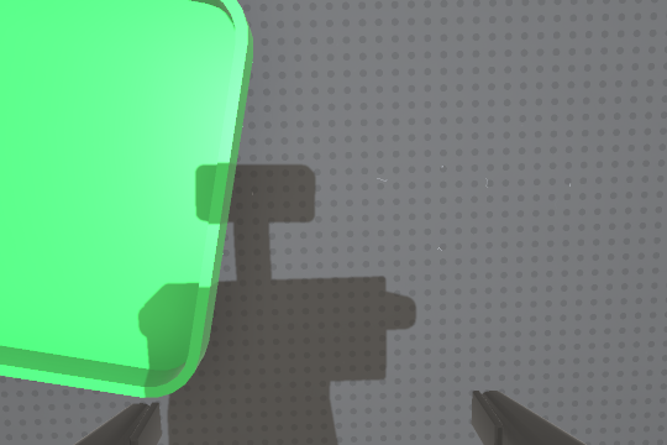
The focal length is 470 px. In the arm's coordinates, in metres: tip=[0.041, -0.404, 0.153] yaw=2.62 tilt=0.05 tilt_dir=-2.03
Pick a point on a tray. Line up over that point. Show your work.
Tray: pixel (79, 186)
Spot straight below the gripper: (313, 255)
Offset right in the picture: about -0.149 m
Offset up in the picture: about 0.051 m
Picture right, in the arm's axes = (cos(yaw), sin(yaw)) = (cos(2.62), sin(2.62)) = (-0.867, 0.498)
Picture up, in the arm's axes = (-sin(yaw), cos(yaw)) = (-0.498, -0.867)
Move = offset right * picture right + offset up * picture up = -0.149 * (-0.867, 0.498) + 0.051 * (-0.498, -0.867) = (0.104, -0.118) m
Goal = tip + move = (0.041, -0.404) + (0.104, -0.118) = (0.145, -0.522) m
Length of the move = sqrt(0.104^2 + (-0.118)^2) = 0.157 m
Already lined up (within 0.02 m)? 0.157 >= 0.02, so no
